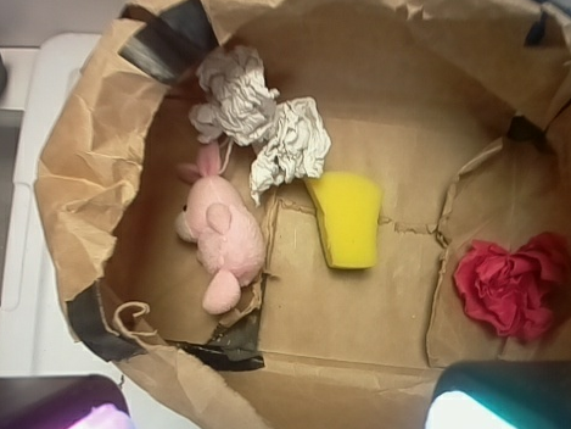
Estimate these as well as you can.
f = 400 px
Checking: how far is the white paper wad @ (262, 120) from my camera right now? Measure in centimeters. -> 19.8 centimeters
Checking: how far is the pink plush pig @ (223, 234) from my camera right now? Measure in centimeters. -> 20.0 centimeters
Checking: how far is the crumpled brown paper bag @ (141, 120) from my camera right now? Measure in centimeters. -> 15.6 centimeters
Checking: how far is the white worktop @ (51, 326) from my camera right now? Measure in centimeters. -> 24.4 centimeters
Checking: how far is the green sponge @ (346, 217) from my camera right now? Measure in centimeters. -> 21.7 centimeters
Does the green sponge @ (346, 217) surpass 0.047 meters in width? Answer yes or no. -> No
